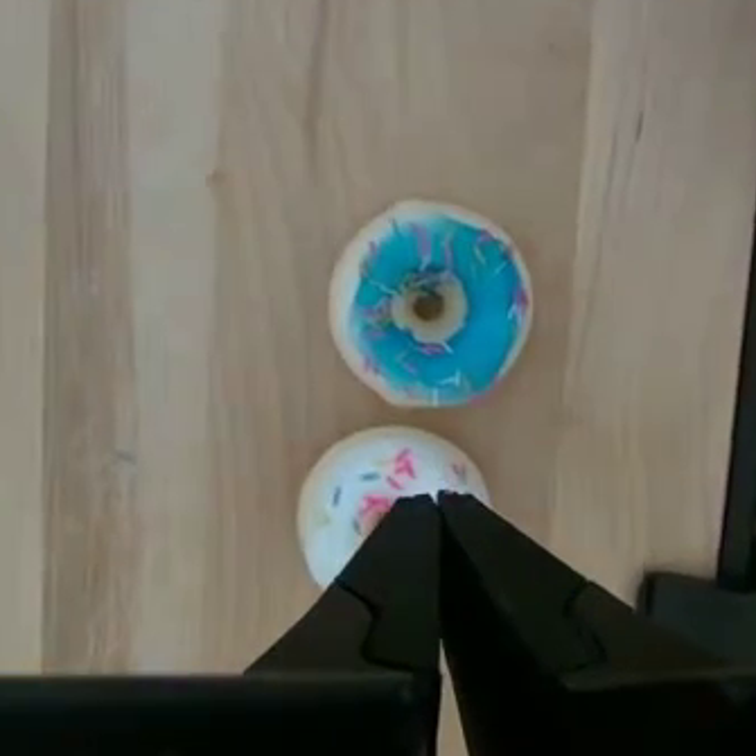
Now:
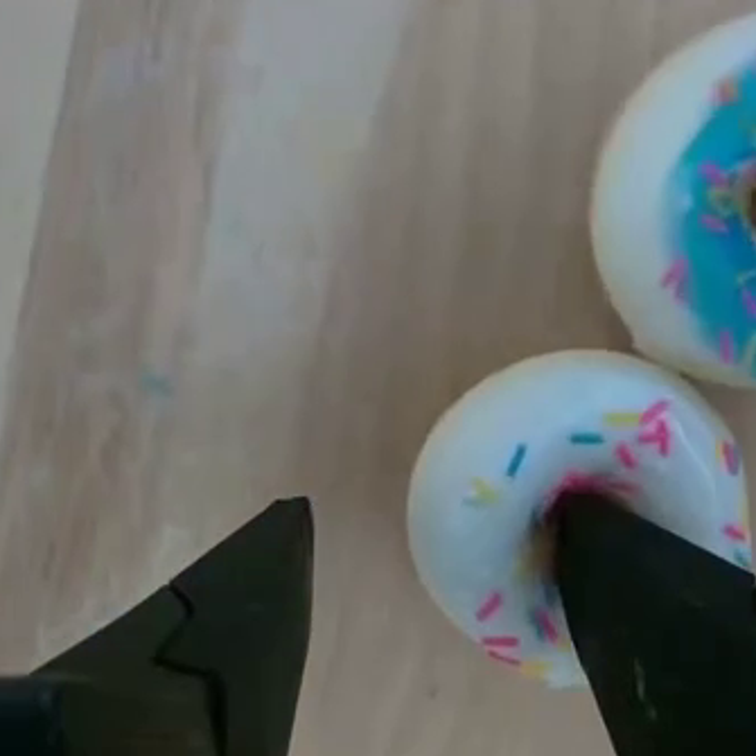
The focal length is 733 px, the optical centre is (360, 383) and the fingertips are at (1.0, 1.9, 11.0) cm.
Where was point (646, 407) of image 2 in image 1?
[398, 453]
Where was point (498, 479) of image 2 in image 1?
[330, 508]
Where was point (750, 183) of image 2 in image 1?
[404, 301]
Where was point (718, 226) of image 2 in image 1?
[380, 332]
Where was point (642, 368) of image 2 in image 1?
[397, 430]
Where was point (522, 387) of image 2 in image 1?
[338, 458]
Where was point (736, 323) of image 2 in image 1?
[407, 378]
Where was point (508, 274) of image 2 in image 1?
[306, 372]
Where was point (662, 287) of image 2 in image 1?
[367, 369]
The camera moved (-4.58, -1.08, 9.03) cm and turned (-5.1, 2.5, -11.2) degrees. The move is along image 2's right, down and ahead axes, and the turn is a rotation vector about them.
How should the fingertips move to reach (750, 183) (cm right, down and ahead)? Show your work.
Match in image 1: (404, 301)
Lens distortion: small
With the camera's turn undone = (404, 301) rotated by (5.1, -2.5, 11.2) degrees = (394, 242)
Shift in x = 394 - 750 = -356 px
Pixels from centre = 394 - 360 = 34 px
Depth = (focal length * move right - pixels from centre * move ahead) / shift = (733 * (-4.58) - 34 * 9.03) / (-356) = (-3357.14 - 307.02) / (-356) = -3664.16 / (-356) = 10.3 cm
Right of the camera = (x - centre x) * depth / focal length = (750 - 360) * 10.3 / 733 = 5.5 cm
Down from the camera = (y - centre y) * depth / focal length = (183 - 383) * 10.3 / 733 = -2.8 cm
From the fingertips = (right, down, depth) - fingertips = (5.5, -2.8, 10.3) - (1.0, 1.9, 11.0) = (4.5, -4.7, -0.7) cm
Would closing now pinch that exact spot? no
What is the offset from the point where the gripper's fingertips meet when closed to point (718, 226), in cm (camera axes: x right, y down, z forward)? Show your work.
Match in image 1: (380, 332)
Lens distortion: small
With the camera's turn undone = (380, 332) rotated by (5.1, -2.5, 11.2) degrees = (364, 268)
Shift in x = 364 - 718 = -354 px
Pixels from centre = 364 - 360 = 4 px
Depth = (focal length * move right - pixels from centre * move ahead) / shift = (733 * (-4.58) - 4 * 9.03) / (-354) = (-3357.14 - 36.12) / (-354) = -3393.26 / (-354) = 9.6 cm
Right of the camera = (x - centre x) * depth / focal length = (718 - 360) * 9.6 / 733 = 4.7 cm
Down from the camera = (y - centre y) * depth / focal length = (226 - 383) * 9.6 / 733 = -2.1 cm
From the fingertips = (right, down, depth) - fingertips = (4.7, -2.1, 9.6) - (1.0, 1.9, 11.0) = (3.7, -4.0, -1.4) cm
Would closing now pinch that exact spot? no
